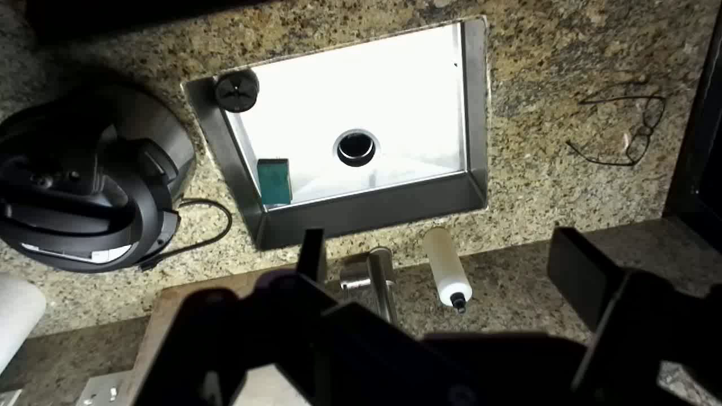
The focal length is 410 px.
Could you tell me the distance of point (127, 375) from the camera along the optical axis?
852 mm

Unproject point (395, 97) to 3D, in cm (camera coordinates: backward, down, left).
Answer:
(-93.9, -24.2, -7.3)

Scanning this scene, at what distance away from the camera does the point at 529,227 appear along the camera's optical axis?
3.170ft

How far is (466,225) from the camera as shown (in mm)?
948

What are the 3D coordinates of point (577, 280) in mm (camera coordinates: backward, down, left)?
(-140, 26, -72)

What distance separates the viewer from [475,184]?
0.994 metres

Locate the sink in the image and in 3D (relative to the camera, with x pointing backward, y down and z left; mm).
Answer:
(371, 210), at (-1003, 15, -20)

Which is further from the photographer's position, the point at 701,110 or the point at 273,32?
the point at 701,110

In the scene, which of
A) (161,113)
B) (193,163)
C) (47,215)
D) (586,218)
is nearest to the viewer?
(47,215)

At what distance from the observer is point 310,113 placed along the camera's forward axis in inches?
37.29

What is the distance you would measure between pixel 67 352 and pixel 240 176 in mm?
557

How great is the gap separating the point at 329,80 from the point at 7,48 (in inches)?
21.65

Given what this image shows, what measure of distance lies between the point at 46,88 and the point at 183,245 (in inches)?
14.87

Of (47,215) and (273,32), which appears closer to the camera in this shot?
(47,215)

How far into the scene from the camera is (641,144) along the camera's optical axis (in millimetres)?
858

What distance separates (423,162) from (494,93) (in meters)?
0.297

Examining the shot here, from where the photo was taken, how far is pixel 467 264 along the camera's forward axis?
96.6 cm

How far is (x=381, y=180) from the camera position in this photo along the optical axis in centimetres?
106.2
